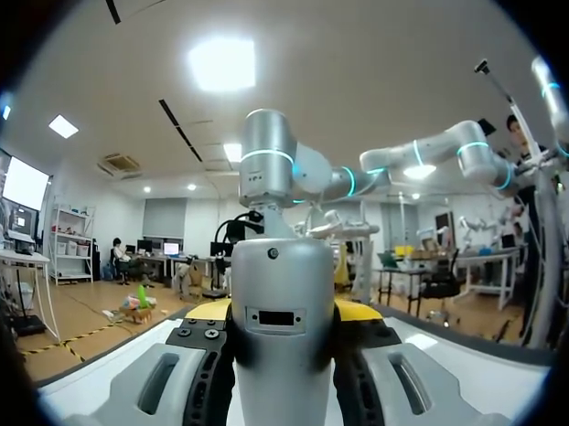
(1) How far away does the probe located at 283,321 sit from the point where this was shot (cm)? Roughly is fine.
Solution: About 7 centimeters
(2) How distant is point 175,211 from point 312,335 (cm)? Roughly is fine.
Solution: About 548 centimeters
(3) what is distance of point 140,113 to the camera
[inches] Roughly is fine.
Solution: About 70 inches
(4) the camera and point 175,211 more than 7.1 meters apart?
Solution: No
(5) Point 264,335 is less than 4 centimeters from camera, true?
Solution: No
